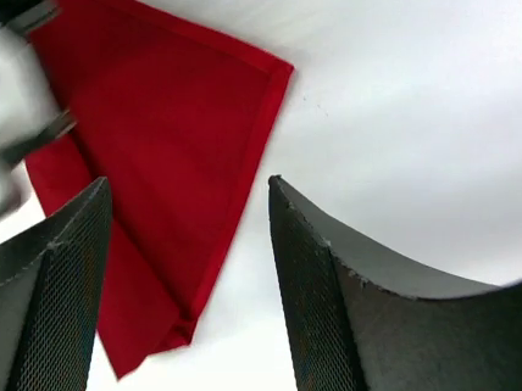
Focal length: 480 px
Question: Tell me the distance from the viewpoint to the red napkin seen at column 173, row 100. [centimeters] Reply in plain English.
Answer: From the lens, the red napkin seen at column 173, row 100 is about 26.1 cm away.

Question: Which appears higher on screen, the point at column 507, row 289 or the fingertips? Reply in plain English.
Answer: The fingertips are higher in the camera image.

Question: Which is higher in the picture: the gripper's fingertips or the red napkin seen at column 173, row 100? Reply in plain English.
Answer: In the picture, the red napkin seen at column 173, row 100 appears higher than the gripper's fingertips.

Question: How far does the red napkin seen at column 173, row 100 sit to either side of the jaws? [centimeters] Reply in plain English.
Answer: Centering the tool tip on the red napkin seen at column 173, row 100 calls for a sideways translation of 0.8 cm to the left.

